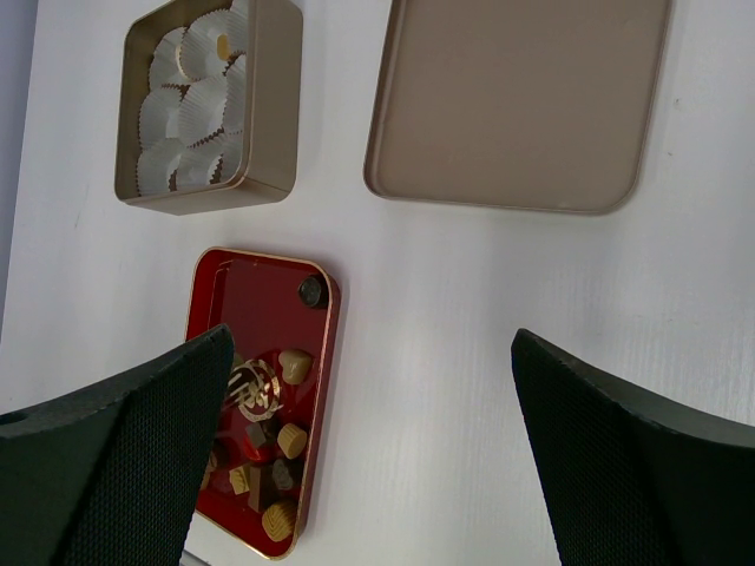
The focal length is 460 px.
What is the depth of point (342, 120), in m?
0.380
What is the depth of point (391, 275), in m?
0.346
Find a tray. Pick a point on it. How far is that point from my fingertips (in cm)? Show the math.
Where the fingertips would meet: pixel (370, 338), depth ~ 14.9 cm
Tray: pixel (253, 294), depth ~ 41.7 cm
Forward = object depth - fingertip depth = 41.7 - 14.9 = 26.8 cm
Right of the fingertips ~ -11.1 cm
Down from the fingertips ~ -0.7 cm
Distance = sqrt(forward**2 + right**2 + down**2) = sqrt(26.8**2 + (-11.1)**2 + (-0.7)**2) = 29.0 cm
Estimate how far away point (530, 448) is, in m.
0.286
